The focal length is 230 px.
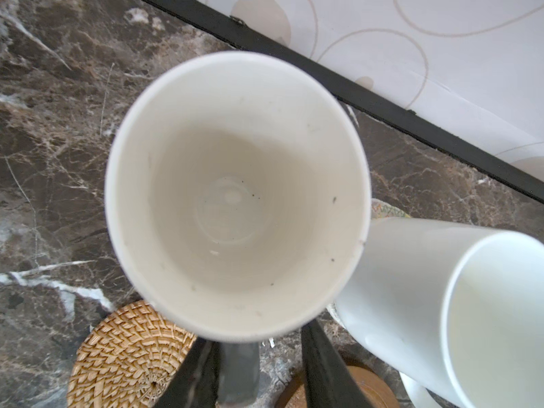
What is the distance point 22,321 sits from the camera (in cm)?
13.7

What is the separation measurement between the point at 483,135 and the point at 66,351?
0.403 metres

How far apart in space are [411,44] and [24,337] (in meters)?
0.338

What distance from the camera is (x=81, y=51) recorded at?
15.7cm

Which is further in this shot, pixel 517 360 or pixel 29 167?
pixel 29 167

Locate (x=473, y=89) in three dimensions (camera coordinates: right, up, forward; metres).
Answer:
(0.178, 0.095, 0.212)

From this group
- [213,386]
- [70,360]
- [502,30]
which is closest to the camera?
[213,386]

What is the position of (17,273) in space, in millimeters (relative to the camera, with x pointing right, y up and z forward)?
(-164, -42, 138)

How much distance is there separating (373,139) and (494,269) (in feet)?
0.406

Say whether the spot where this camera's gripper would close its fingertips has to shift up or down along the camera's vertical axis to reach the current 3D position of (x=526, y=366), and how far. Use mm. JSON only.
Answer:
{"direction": "down", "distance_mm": 24}

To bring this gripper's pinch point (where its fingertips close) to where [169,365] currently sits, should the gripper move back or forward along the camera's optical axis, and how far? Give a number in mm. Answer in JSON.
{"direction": "forward", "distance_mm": 58}

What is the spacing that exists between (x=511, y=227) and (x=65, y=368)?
395mm

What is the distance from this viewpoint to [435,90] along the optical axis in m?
0.221

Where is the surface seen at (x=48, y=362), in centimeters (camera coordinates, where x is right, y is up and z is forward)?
(-14.4, -9.5, 13.9)

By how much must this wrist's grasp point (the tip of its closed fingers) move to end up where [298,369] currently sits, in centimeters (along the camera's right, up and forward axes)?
(2.6, -6.9, 8.4)

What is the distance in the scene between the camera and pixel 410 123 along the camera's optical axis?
24.3 cm

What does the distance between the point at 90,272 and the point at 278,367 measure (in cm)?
14.9

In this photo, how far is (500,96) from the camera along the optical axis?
210 mm

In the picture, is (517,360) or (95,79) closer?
(517,360)

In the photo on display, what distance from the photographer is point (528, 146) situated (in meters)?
0.250

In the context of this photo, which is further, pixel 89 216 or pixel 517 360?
pixel 89 216

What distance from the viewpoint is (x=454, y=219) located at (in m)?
0.225

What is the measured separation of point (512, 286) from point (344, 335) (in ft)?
0.362

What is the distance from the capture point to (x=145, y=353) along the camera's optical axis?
0.488 ft

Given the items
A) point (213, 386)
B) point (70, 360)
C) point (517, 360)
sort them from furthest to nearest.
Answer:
point (70, 360) → point (517, 360) → point (213, 386)

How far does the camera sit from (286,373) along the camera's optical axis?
0.176 m

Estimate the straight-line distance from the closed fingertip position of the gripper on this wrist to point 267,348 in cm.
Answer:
9.5
